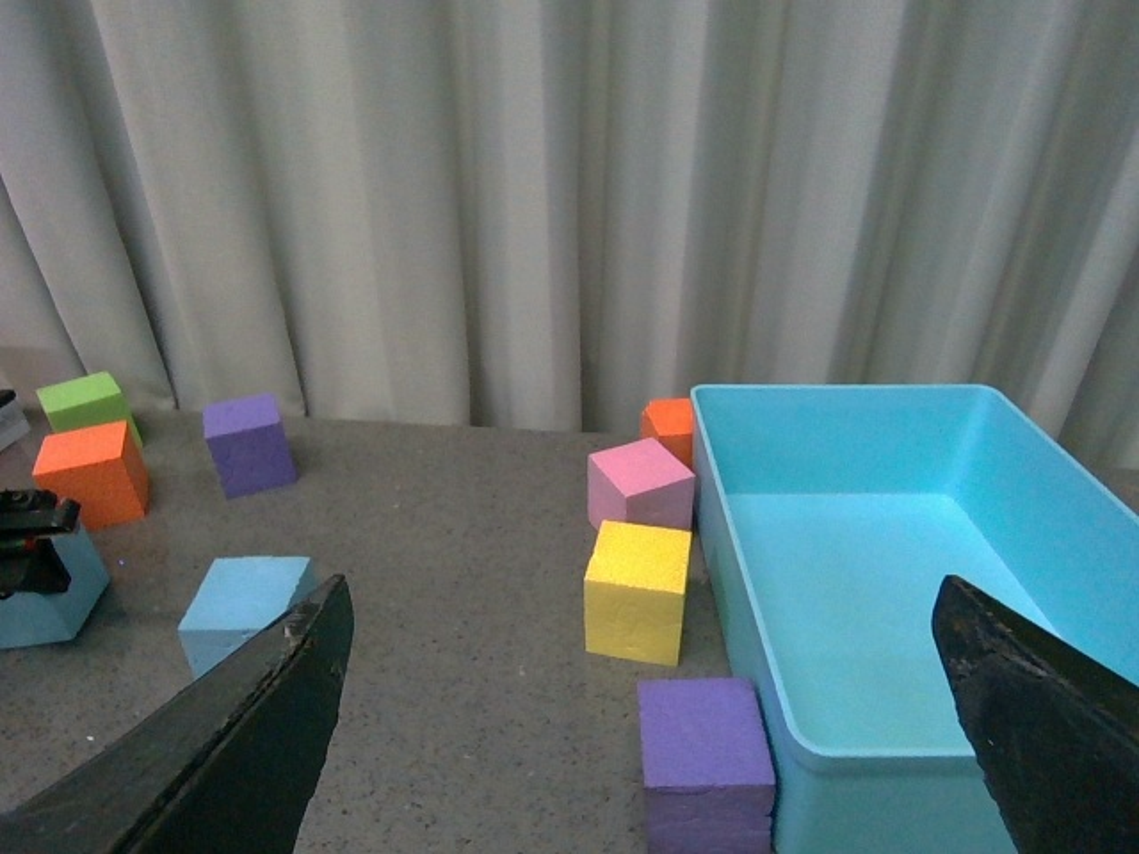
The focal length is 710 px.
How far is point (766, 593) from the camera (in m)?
0.500
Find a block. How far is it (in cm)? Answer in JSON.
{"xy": [705, 760], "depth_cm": 32.0}
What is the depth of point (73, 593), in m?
0.472
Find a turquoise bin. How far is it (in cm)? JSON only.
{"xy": [848, 497], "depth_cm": 60.0}
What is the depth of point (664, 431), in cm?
58.2
